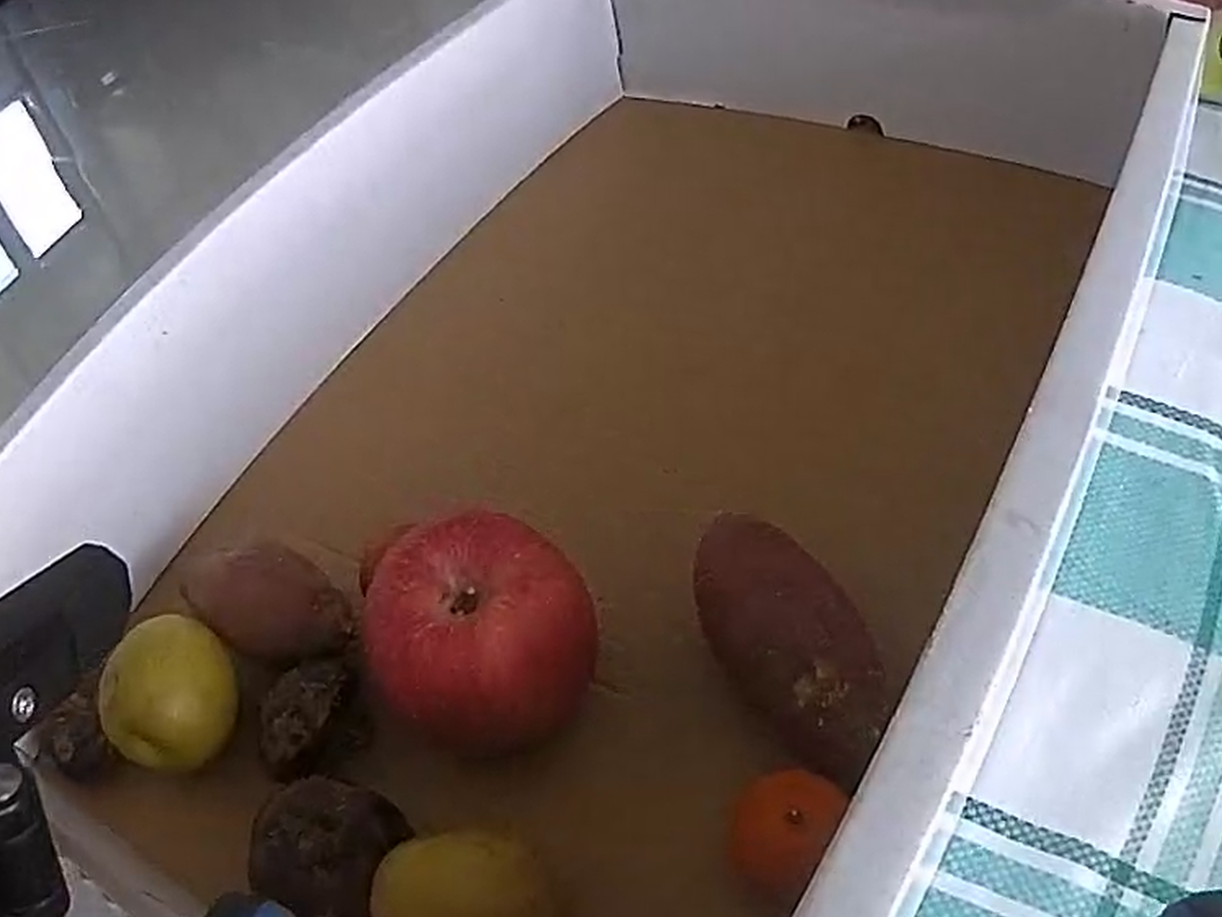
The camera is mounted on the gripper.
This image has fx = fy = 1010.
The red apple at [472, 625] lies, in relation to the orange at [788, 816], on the left side of it in the image.
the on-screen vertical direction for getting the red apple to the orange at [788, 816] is down
